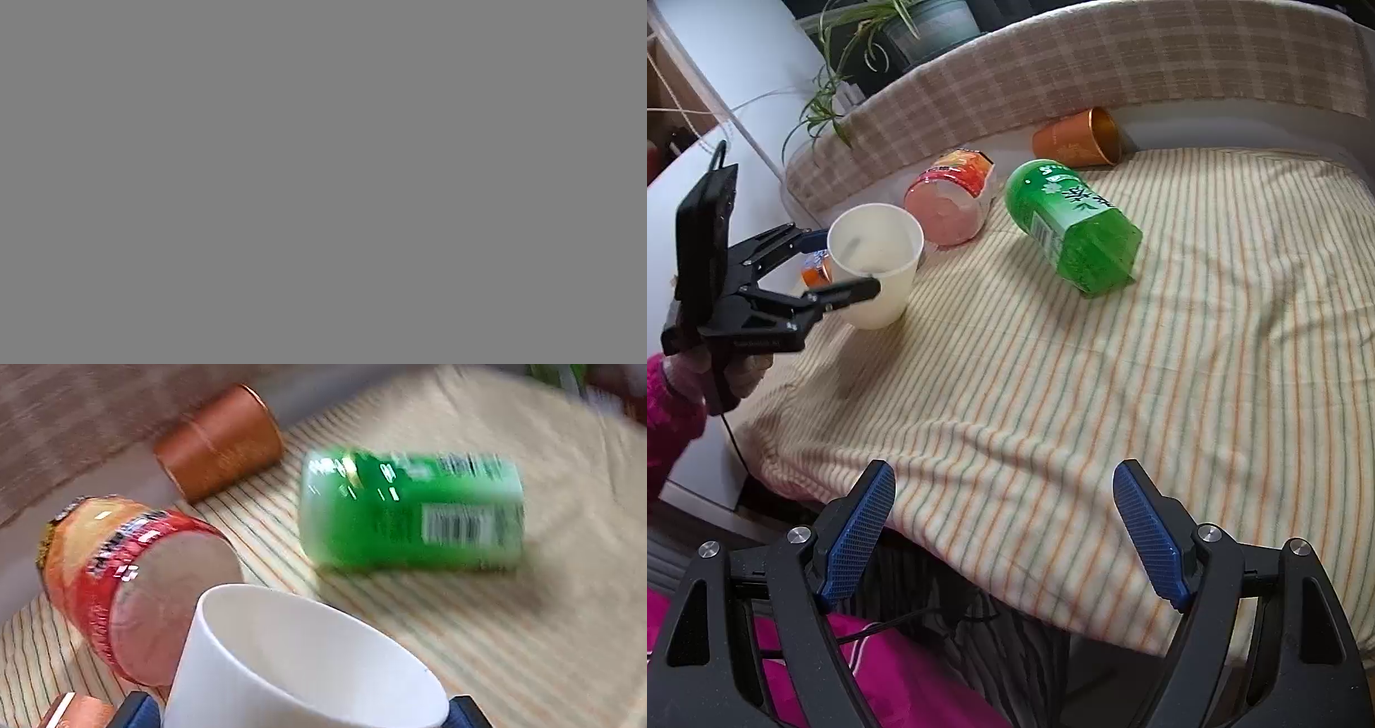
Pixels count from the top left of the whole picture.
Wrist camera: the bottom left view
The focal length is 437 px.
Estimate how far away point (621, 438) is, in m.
0.295
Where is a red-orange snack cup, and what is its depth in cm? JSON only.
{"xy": [125, 578], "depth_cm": 16.4}
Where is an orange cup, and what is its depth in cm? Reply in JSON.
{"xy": [220, 444], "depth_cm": 29.6}
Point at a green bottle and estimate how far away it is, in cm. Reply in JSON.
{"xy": [414, 511], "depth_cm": 20.5}
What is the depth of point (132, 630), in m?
0.173
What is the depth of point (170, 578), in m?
0.183
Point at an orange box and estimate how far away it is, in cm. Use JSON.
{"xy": [73, 723], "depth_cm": 15.0}
